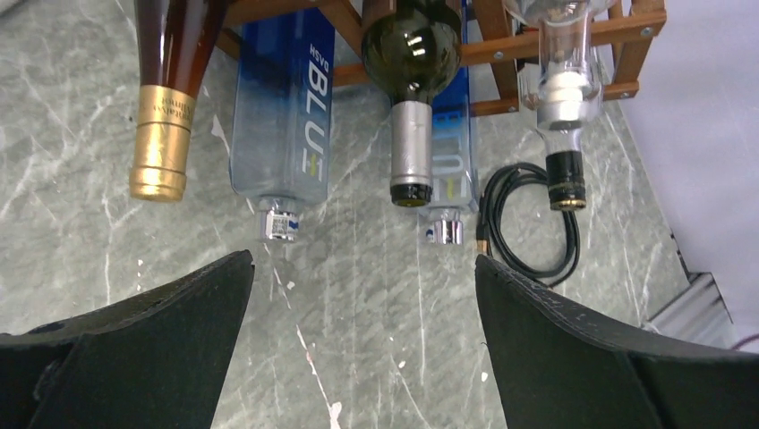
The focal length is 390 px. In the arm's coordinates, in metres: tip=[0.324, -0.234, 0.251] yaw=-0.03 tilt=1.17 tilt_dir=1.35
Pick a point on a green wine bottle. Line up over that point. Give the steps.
Green wine bottle: pixel (412, 45)
Where the gripper would land: (266, 290)
Offset right in the image: about 0.054 m
Offset up in the image: about 0.155 m
Image right, in the arm's axes = (cos(yaw), sin(yaw)) = (cos(-0.03), sin(-0.03)) = (1.000, -0.030)
Image up, in the arm's axes = (-sin(yaw), cos(yaw)) = (0.030, 1.000)
Move = offset right * image right + offset up * image up = 0.054 * (1.000, -0.030) + 0.155 * (0.030, 1.000) = (0.059, 0.153) m
Goal = tip + move = (0.324, -0.234) + (0.059, 0.153) = (0.383, -0.081) m
Distance to move = sqrt(0.059^2 + 0.153^2) = 0.164 m
Already lined up (within 0.02 m)? 0.164 >= 0.02, so no
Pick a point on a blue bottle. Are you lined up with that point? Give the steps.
Blue bottle: pixel (286, 107)
Where the gripper would land: (266, 290)
Offset right in the image: about -0.012 m, after correcting for the viewing angle (in raw pixels, the point is right of the landing spot)
Offset up in the image: about 0.130 m
Image right, in the arm's axes = (cos(yaw), sin(yaw)) = (cos(-0.03), sin(-0.03)) = (1.000, -0.030)
Image up, in the arm's axes = (-sin(yaw), cos(yaw)) = (0.030, 1.000)
Move = offset right * image right + offset up * image up = -0.012 * (1.000, -0.030) + 0.130 * (0.030, 1.000) = (-0.008, 0.130) m
Goal = tip + move = (0.324, -0.234) + (-0.008, 0.130) = (0.316, -0.104) m
Distance to move = sqrt((-0.008)^2 + 0.130^2) = 0.130 m
Lined up (within 0.02 m)? 0.130 >= 0.02, so no
